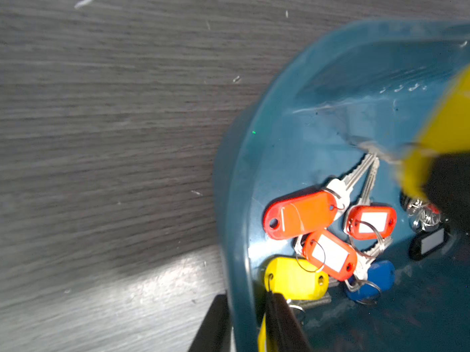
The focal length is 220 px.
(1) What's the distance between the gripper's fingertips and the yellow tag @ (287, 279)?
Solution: 41 millimetres
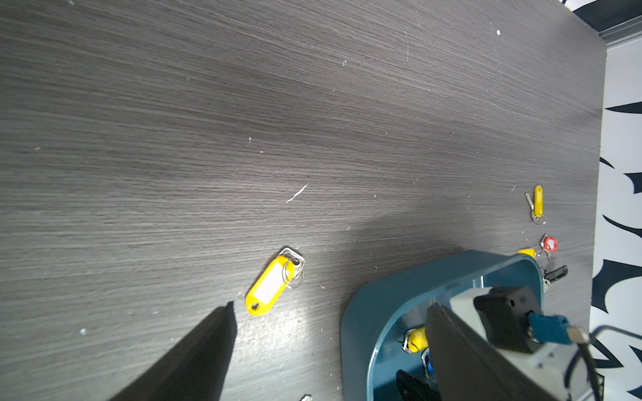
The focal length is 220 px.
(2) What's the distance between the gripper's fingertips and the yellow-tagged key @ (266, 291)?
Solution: 103 millimetres
